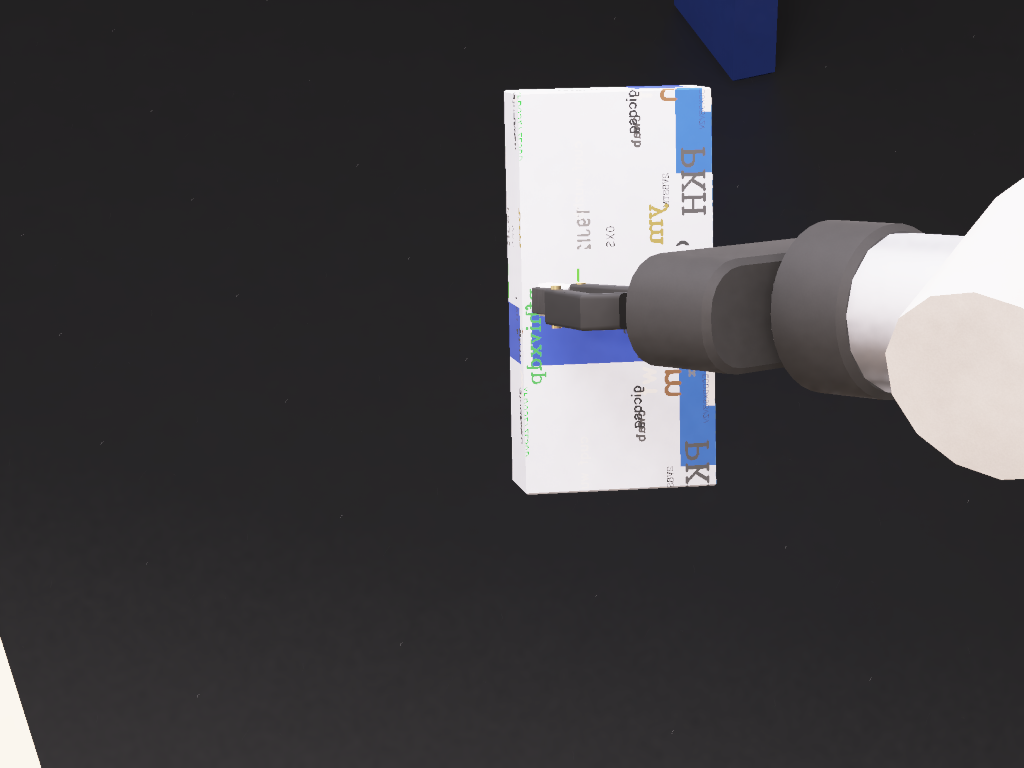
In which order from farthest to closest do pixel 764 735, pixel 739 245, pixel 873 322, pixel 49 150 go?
pixel 49 150 > pixel 764 735 > pixel 739 245 > pixel 873 322

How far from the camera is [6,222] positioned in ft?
10.380

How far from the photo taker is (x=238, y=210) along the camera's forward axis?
3.173 m

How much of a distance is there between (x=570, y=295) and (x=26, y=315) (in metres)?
1.847

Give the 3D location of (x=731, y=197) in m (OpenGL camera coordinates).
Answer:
(0.235, 0.200, -3.174)

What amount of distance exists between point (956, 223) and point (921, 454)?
389 mm

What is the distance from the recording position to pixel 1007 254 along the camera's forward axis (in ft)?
3.757

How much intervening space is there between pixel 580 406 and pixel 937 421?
21.8 cm

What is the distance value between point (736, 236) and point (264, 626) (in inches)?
29.44

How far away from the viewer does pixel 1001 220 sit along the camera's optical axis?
1.173 meters

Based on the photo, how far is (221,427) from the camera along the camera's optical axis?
2.883m

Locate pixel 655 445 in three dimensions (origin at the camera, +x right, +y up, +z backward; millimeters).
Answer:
(65, -28, -1349)

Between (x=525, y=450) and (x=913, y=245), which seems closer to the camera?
(x=913, y=245)

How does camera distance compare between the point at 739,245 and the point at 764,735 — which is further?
the point at 764,735

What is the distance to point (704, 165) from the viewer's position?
1.336 metres

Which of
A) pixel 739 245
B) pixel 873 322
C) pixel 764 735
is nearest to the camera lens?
pixel 873 322

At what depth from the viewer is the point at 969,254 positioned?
3.798 ft

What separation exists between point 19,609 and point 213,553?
185 mm

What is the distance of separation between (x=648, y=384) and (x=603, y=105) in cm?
12.8

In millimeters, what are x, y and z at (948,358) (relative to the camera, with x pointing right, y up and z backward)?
(169, 10, -1151)

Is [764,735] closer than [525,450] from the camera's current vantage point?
No

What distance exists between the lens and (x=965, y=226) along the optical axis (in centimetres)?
312.4

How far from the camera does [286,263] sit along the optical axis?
121.86 inches
